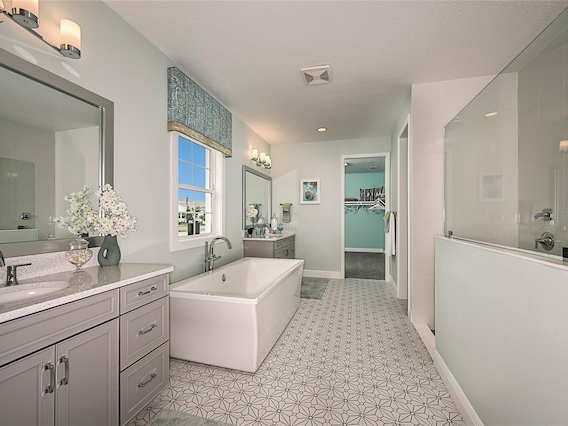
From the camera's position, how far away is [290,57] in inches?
94.9

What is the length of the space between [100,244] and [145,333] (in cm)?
67

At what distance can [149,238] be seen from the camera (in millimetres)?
2230

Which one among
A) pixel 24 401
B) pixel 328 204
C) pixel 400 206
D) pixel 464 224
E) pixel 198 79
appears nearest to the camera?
pixel 24 401

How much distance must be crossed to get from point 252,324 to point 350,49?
7.53ft

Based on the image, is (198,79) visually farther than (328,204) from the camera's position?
No

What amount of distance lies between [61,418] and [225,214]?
8.54ft

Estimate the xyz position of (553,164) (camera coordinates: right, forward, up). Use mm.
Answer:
(1251, 1298, 226)

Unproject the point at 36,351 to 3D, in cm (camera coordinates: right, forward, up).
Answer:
(-90, 101, -51)

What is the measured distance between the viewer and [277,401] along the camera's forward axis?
1.76 metres

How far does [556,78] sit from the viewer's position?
1.29 meters

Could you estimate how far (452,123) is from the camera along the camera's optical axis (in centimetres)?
238

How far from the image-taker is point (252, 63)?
2.52 m

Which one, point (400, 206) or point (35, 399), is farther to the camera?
point (400, 206)

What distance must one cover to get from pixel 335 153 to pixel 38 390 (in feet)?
15.9

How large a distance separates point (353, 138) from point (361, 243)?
14.5ft

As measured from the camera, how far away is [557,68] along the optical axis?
1.28m

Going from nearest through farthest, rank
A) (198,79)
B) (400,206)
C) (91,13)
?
(91,13)
(198,79)
(400,206)

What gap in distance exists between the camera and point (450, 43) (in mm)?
2230

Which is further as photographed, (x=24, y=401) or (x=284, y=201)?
(x=284, y=201)

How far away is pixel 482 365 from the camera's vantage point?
1.46m

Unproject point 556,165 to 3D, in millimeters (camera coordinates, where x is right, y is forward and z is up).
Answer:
(1247, 1281, 218)

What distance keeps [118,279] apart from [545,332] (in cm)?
180
